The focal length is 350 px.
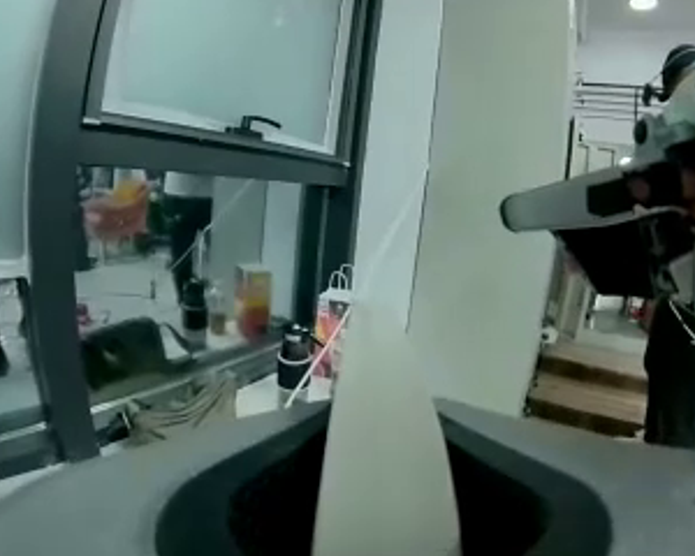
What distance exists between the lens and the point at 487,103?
0.922 meters

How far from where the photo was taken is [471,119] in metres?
0.961

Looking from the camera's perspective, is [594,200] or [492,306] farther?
[492,306]

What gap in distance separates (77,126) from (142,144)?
0.491ft

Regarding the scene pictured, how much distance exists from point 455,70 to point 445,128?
0.644 ft

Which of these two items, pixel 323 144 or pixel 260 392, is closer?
pixel 260 392

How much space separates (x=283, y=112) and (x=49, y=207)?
0.694 metres

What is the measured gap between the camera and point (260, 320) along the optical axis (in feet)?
4.510

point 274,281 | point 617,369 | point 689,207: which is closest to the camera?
point 689,207

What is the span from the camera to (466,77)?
0.943 meters

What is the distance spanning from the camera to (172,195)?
3.015 ft

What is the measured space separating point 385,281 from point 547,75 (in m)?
0.842

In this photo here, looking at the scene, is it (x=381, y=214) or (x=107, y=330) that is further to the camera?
(x=381, y=214)

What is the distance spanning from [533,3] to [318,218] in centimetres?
104.6

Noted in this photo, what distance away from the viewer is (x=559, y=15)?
738mm

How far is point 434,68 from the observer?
39.09 inches

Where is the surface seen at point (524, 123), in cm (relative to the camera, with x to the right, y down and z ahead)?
(51.3, -43.9, 87.1)

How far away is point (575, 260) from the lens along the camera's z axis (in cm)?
20.8

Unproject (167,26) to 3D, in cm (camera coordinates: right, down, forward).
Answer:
(-42.1, -55.5, 62.6)

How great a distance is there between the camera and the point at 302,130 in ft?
3.478

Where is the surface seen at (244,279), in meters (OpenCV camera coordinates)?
(-0.383, 0.008, 1.282)

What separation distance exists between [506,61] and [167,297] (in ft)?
4.162

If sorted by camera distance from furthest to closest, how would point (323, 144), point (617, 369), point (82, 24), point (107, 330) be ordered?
point (617, 369) > point (323, 144) > point (107, 330) > point (82, 24)
